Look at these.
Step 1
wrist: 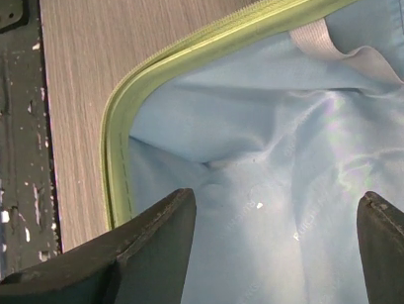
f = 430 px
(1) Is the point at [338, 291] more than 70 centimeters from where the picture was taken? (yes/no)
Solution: no
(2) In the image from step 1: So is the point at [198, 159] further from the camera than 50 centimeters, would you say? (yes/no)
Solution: no
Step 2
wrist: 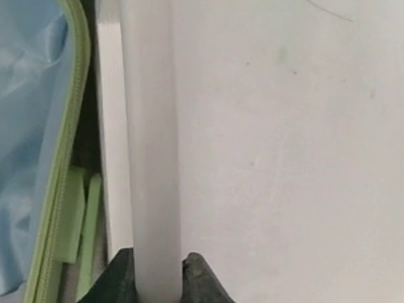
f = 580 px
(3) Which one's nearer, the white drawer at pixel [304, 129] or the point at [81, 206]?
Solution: white drawer at pixel [304, 129]
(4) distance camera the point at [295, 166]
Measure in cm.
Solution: 21.6
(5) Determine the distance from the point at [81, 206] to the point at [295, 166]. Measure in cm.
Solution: 9.9
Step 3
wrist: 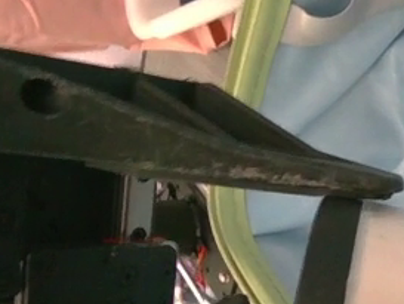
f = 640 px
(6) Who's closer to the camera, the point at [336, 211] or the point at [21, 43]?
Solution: point at [336, 211]
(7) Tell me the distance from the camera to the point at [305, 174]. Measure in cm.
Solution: 14.3
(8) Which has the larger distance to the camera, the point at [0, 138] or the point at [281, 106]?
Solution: point at [281, 106]
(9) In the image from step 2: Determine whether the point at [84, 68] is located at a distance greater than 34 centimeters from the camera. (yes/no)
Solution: no
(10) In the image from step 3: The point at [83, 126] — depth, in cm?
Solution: 14.6
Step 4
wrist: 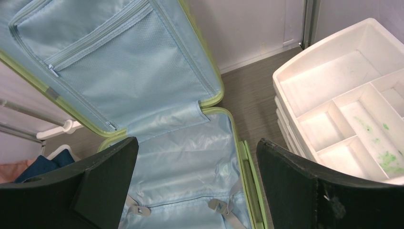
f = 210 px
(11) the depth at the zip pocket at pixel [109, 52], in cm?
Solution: 47.1
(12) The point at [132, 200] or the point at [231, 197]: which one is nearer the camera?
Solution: point at [231, 197]
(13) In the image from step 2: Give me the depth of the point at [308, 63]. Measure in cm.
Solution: 21.4
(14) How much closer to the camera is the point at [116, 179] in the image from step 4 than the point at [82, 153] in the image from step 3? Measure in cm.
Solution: 3.3
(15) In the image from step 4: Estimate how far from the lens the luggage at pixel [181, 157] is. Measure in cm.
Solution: 63.6
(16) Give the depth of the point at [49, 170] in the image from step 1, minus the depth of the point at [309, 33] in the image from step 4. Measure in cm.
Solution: -18.3
